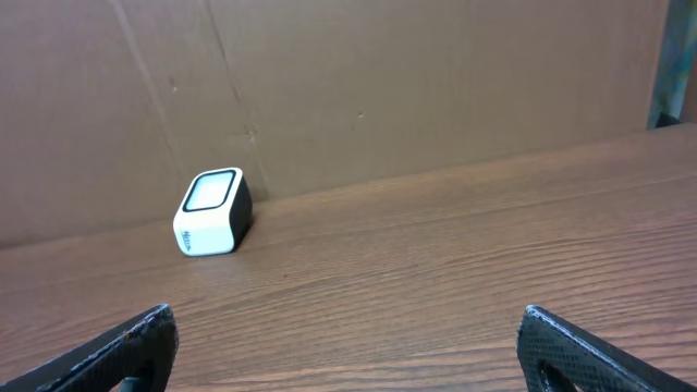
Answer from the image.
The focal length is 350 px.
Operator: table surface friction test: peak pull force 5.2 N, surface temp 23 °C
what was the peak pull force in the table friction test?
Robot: 5.2 N
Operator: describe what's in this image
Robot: A small white and black box-like object with a rounded square top sits on a brown wood-grain surface in front of a plain brown panel, with two dark gripper fingers at the bottom edges.
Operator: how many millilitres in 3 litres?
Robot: 3000 mL
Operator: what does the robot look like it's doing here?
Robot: It may be about to reach for the small object on the table, but nothing is being held yet.
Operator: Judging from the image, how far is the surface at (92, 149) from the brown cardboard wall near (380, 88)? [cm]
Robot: ~52.9 cm
